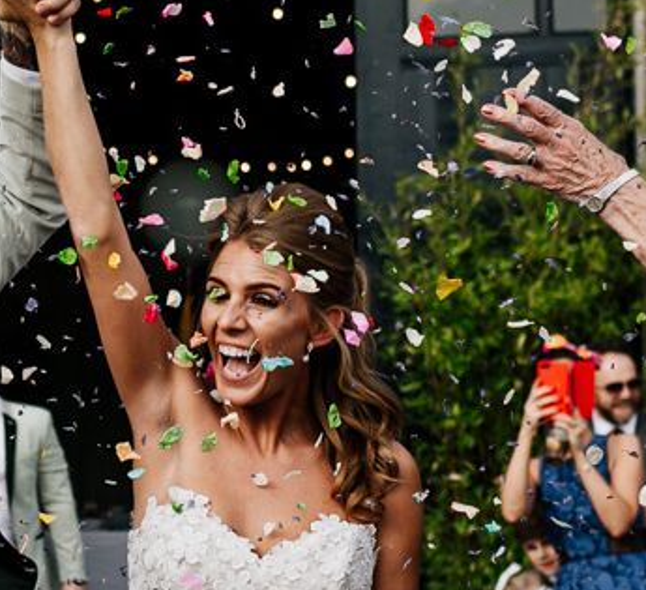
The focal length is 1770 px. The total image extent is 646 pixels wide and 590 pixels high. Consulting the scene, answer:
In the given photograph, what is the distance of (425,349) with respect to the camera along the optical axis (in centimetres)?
816

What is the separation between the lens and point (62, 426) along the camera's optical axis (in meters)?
13.7

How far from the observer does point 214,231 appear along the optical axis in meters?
3.37

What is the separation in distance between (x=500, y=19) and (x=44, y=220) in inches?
244

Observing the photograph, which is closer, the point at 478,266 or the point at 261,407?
the point at 261,407

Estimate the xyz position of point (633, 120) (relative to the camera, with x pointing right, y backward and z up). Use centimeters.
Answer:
(149, -867, 83)

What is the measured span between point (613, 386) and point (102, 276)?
3.82 metres

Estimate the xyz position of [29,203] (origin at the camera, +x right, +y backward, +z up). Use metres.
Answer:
(-0.55, -3.30, 0.17)

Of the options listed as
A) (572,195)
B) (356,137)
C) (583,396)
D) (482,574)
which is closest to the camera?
(572,195)

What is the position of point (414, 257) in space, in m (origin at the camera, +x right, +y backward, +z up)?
(0.44, -8.64, 0.18)

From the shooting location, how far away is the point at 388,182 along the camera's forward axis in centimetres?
913

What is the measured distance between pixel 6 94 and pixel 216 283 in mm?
514

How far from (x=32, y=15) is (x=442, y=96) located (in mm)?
5977

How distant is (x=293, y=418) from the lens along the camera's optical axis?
3318 mm

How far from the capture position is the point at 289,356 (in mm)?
3241

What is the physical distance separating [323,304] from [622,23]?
19.0ft

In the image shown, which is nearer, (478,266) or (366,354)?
(366,354)

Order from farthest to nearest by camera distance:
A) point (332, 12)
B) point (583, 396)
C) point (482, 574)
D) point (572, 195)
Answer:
1. point (332, 12)
2. point (482, 574)
3. point (583, 396)
4. point (572, 195)

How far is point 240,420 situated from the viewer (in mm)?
3260

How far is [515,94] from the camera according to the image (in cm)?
303

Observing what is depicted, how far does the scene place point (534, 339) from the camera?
26.8 ft

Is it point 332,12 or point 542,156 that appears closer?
point 542,156

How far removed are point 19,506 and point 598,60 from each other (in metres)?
3.99
